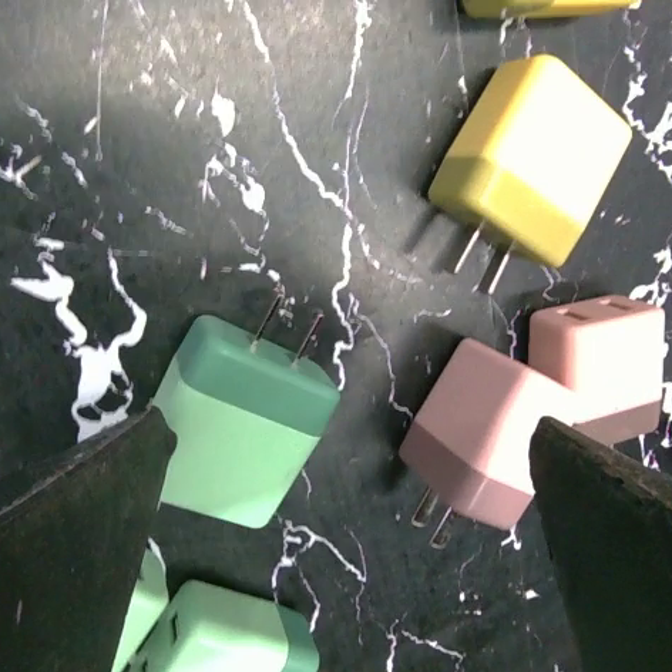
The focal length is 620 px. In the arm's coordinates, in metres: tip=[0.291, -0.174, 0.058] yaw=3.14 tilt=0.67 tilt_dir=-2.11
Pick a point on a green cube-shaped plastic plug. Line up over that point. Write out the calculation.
Green cube-shaped plastic plug: at (147, 605)
Spot straight below the gripper: (321, 398)
Gap right in the image: about -0.050 m
Gap up in the image: about -0.054 m
Image right, in the arm's axes = (cos(yaw), sin(yaw)) = (cos(3.14), sin(3.14)) = (-1.000, 0.002)
Image up, in the arm's axes = (-sin(yaw), cos(yaw)) = (-0.002, -1.000)
Move = gap right * image right + gap up * image up = -0.050 * (-1.000, 0.002) + (-0.054) * (-0.002, -1.000) = (0.050, 0.054) m
New position = tip + move = (0.291, -0.174) + (0.050, 0.054) = (0.341, -0.120) m
Length of the move = sqrt(0.050^2 + 0.054^2) = 0.074 m
Already lined up (within 0.02 m)? 0.074 >= 0.02, so no
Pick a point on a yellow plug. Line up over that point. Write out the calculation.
Yellow plug: at (541, 143)
Spot straight below the gripper: (321, 398)
Gap right in the image: about 0.062 m
Gap up in the image: about 0.064 m
Image right, in the arm's axes = (cos(yaw), sin(yaw)) = (cos(3.14), sin(3.14)) = (-1.000, 0.002)
Image up, in the arm's axes = (-sin(yaw), cos(yaw)) = (-0.002, -1.000)
Move = gap right * image right + gap up * image up = 0.062 * (-1.000, 0.002) + 0.064 * (-0.002, -1.000) = (-0.062, -0.064) m
New position = tip + move = (0.291, -0.174) + (-0.062, -0.064) = (0.229, -0.238) m
Length of the move = sqrt((-0.062)^2 + (-0.064)^2) = 0.089 m
Already lined up (within 0.02 m)? 0.089 >= 0.02, so no
